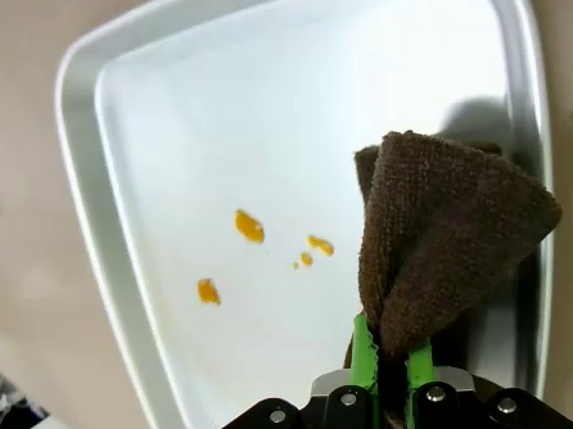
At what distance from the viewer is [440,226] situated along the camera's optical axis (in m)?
0.12

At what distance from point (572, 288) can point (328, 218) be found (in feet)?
0.39

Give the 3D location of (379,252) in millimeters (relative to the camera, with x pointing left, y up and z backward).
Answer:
(-26, -10, -128)

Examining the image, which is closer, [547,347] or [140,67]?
[547,347]

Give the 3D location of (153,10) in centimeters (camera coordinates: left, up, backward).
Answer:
(7.0, 10.6, -22.4)

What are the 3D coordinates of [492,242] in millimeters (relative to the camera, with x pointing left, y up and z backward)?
(-53, -7, -114)

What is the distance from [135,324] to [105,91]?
175 mm

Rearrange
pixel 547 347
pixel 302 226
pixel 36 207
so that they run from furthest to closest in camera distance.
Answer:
pixel 36 207 → pixel 302 226 → pixel 547 347

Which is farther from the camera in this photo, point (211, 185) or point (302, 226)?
point (211, 185)

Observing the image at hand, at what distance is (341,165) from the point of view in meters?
0.22

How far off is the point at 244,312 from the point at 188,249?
2.16 inches

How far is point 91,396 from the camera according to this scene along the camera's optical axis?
0.50 meters

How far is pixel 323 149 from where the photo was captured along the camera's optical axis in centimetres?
22.0

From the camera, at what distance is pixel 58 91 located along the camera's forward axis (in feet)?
0.95

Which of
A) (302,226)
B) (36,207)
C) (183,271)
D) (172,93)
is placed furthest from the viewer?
(36,207)

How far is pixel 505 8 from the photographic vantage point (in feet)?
0.49

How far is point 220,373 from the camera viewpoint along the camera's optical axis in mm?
325

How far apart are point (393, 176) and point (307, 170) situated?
0.11m

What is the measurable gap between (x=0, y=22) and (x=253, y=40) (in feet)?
1.02

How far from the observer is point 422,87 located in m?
0.18

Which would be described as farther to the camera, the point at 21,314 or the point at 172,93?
the point at 21,314

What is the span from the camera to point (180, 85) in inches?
10.19

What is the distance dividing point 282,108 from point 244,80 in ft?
0.09
